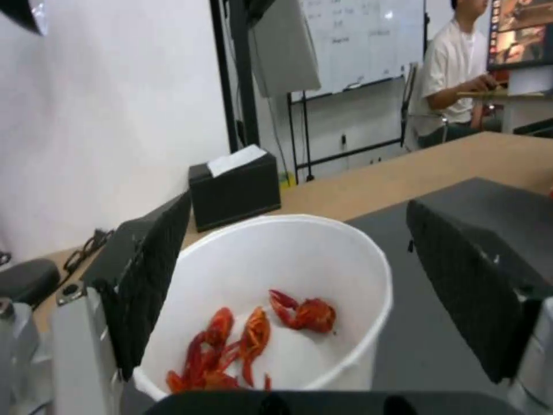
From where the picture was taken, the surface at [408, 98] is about two hundred twenty-two centimetres away.
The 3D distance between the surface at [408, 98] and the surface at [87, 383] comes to two hundred fifty-one centimetres.
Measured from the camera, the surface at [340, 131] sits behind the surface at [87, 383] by three hundred thirty-three centimetres.
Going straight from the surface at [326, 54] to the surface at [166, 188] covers two hundred sixty-seven centimetres.
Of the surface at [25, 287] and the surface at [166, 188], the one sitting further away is the surface at [166, 188].
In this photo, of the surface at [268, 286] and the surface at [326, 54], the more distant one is the surface at [326, 54].
